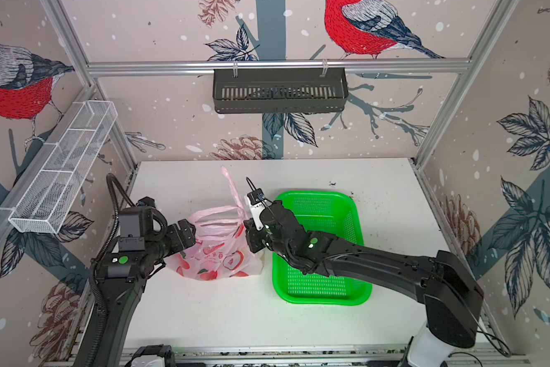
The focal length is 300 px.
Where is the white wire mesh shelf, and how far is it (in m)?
(63, 165), 0.810 m
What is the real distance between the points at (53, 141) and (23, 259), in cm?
30.4
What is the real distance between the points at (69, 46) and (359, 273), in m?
0.997
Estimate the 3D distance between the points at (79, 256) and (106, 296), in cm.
56.9
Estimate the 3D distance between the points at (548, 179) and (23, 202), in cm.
120.3
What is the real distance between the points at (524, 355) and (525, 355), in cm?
0.3
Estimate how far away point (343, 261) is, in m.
0.553
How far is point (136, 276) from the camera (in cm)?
51.8
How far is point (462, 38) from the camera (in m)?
0.920
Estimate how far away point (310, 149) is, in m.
1.253
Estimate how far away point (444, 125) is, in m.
1.126
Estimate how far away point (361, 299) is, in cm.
79.1
